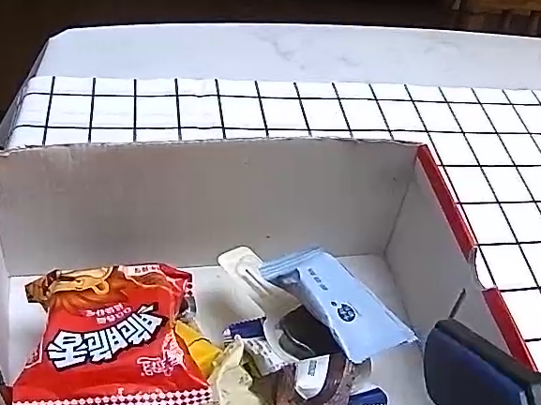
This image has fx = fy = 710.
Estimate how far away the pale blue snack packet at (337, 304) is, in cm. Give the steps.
True size ≈ 7.9 cm
Opposite edges: (286, 256), (386, 350)
Size in pixels = √((386 − 286)² + (350 − 256)²) = 137 px
Distance from the camera = focal length × true size / size in pixels = 710 × 7.9 / 137 = 40.9 cm
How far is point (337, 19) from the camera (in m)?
2.197
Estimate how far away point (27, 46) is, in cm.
201.8
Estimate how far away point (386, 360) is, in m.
0.443
